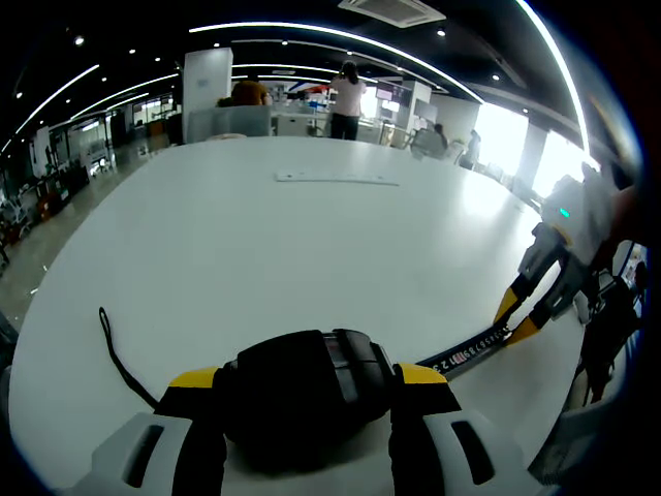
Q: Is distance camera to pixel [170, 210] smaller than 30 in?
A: Yes
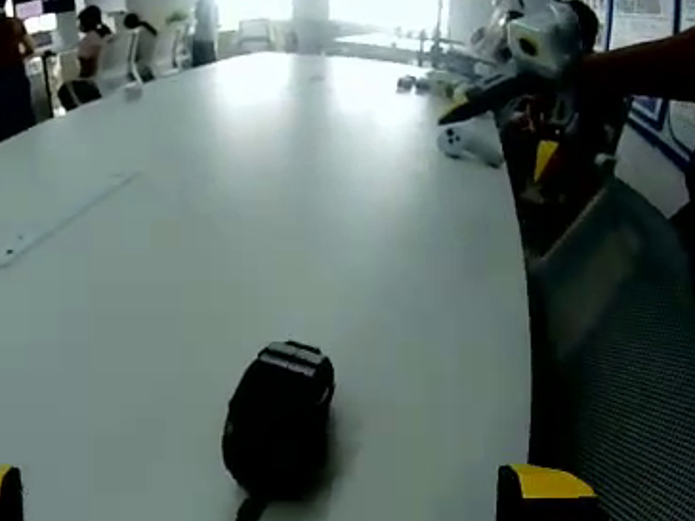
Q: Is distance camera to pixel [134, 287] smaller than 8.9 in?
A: No
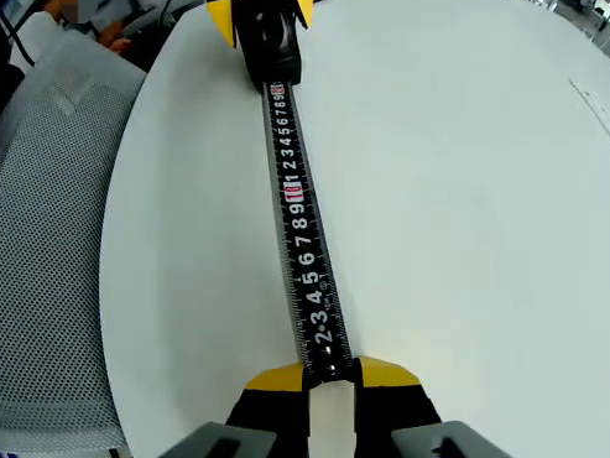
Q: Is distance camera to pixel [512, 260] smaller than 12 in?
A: Yes
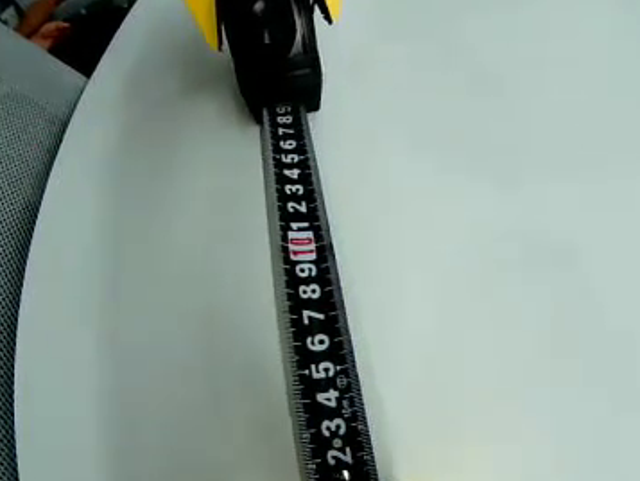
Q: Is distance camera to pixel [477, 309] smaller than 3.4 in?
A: No
